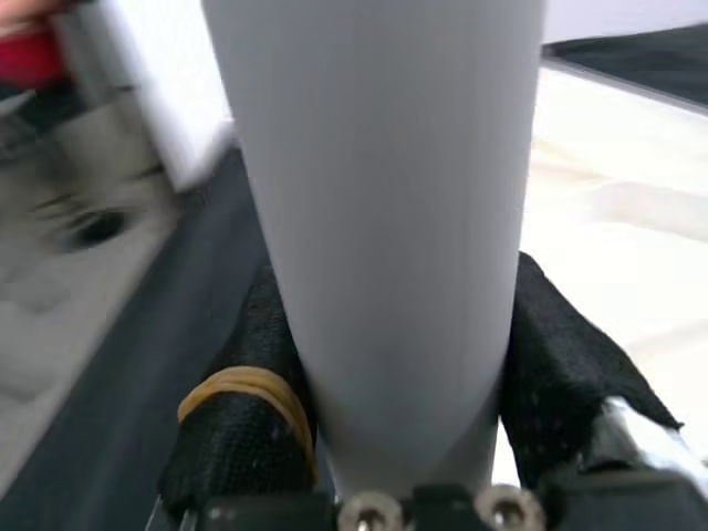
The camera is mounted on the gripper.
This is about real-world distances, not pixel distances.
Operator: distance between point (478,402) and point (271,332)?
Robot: 1.3 inches
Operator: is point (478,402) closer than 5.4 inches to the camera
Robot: yep
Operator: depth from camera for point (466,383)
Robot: 2.4 inches
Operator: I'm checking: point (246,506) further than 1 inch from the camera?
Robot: yep
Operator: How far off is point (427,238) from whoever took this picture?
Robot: 2.2 inches
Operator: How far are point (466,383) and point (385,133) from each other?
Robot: 1.4 inches
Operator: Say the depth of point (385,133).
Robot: 2.1 inches
